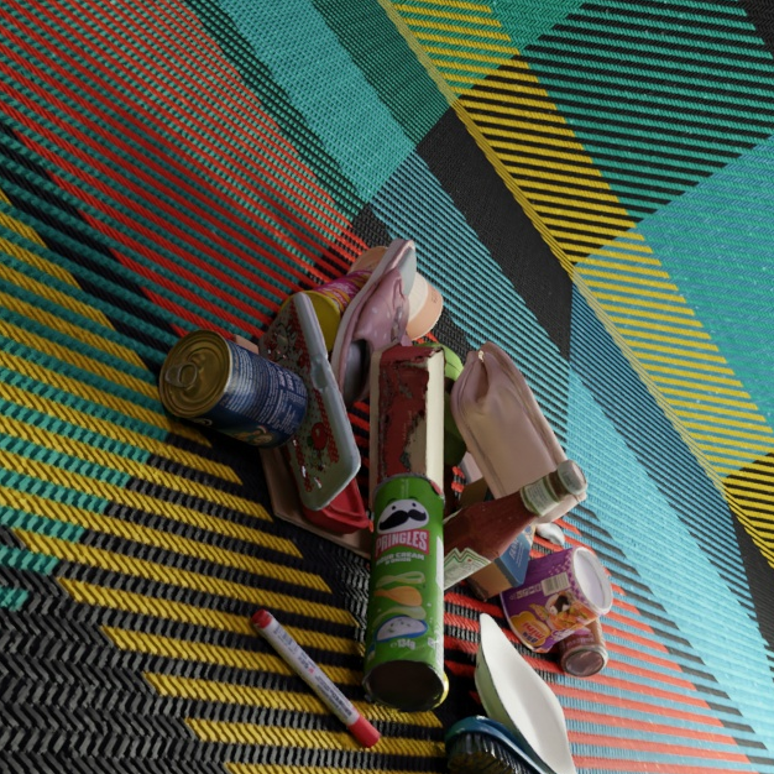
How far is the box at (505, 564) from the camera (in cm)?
131.2
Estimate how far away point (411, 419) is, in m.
1.116
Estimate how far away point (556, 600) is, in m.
1.275
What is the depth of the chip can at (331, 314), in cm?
127.7
